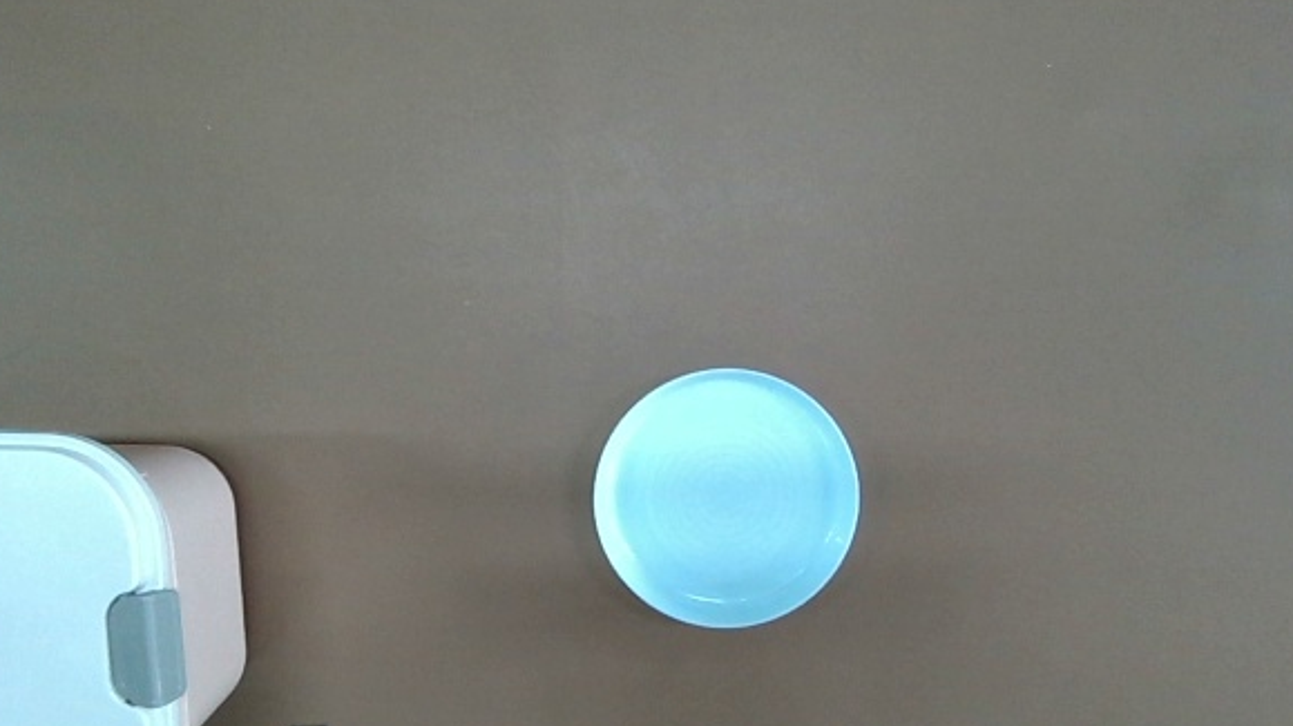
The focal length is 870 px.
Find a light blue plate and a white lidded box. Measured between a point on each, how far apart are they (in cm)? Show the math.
Light blue plate: pixel (726, 497), depth ≈ 61.1 cm
White lidded box: pixel (34, 637), depth ≈ 47.6 cm
Offset across the image ≈ 40.2 cm
Depth offset = 61.1 − 47.6 = 13.5 cm
Straight-line distance = √(offset across the image² + depth offset²) = √(40.2² + 13.5²) = 42.4 cm
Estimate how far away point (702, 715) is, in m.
0.641
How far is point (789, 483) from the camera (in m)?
0.609
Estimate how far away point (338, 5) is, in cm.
58.3
